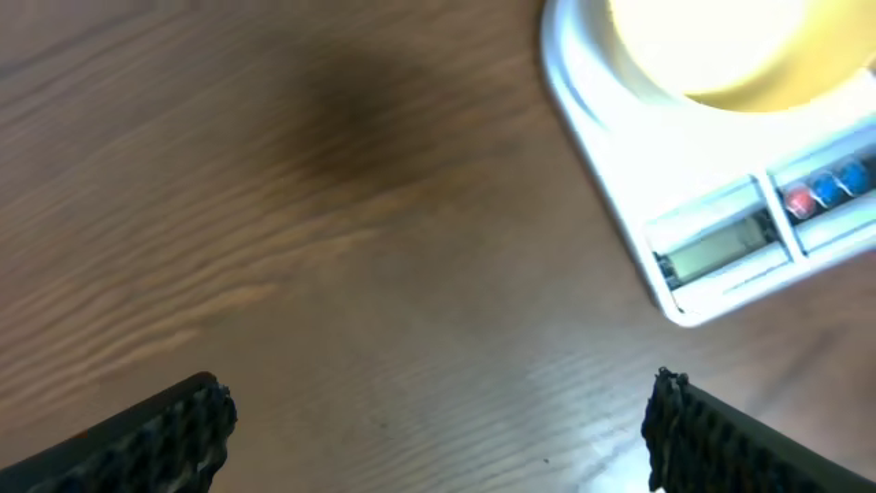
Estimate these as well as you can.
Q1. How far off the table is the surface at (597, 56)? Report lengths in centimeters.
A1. 3.8

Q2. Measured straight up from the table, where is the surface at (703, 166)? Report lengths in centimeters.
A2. 2.3

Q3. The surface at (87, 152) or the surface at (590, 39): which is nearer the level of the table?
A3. surface at (87, 152)

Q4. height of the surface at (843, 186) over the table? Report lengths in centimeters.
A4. 1.8

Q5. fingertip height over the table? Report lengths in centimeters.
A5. 17.7

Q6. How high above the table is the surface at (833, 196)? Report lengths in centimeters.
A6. 1.8

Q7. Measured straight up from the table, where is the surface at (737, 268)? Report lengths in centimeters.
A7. 1.7

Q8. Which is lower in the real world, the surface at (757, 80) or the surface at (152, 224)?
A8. surface at (152, 224)

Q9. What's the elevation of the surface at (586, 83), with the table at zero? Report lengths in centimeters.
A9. 3.4

